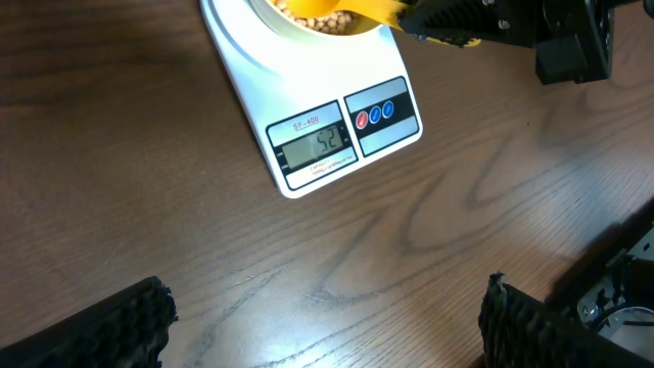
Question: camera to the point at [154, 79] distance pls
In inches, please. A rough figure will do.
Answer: ~10 in

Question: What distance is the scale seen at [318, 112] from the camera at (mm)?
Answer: ~271 mm

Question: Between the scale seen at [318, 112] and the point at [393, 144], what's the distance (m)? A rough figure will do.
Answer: ~0.08 m

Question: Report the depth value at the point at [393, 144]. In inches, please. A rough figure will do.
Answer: ~12 in

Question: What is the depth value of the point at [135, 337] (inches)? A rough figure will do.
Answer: ~3 in

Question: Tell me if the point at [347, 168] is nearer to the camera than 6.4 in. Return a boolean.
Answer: false

